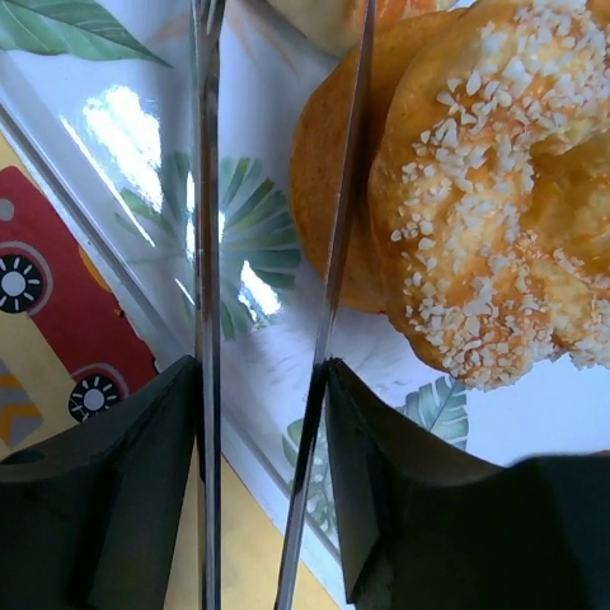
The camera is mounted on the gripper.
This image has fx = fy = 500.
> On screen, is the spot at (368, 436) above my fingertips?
no
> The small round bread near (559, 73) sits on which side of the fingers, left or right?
right
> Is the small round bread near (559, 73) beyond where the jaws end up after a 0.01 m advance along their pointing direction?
yes
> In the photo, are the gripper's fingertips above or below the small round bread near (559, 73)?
below
